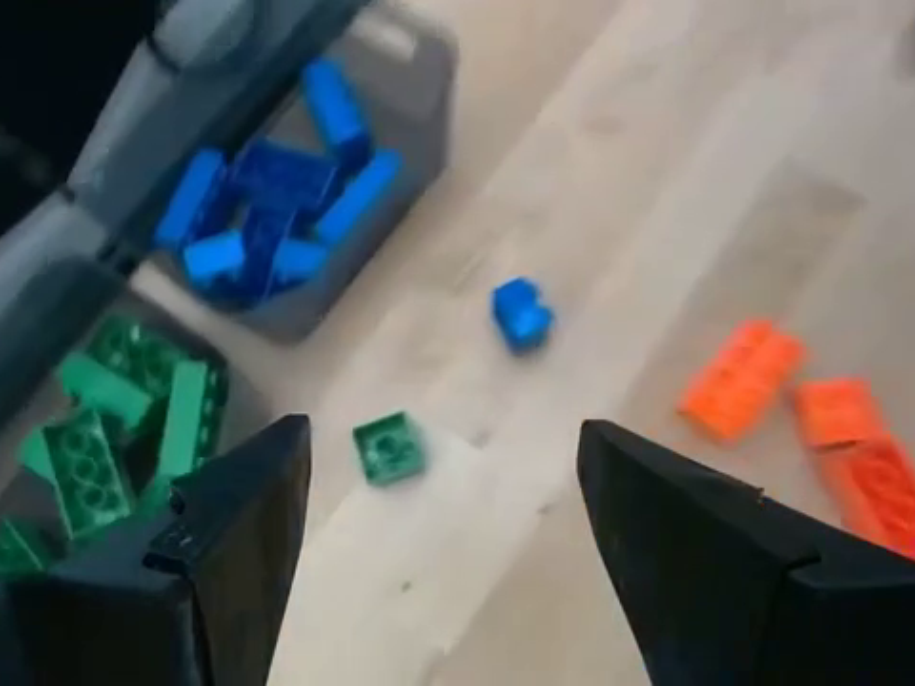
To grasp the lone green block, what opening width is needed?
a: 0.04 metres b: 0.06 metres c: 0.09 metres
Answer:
a
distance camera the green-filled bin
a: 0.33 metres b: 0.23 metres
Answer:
a
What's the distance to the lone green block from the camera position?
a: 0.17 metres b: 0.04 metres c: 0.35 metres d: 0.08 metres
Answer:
c
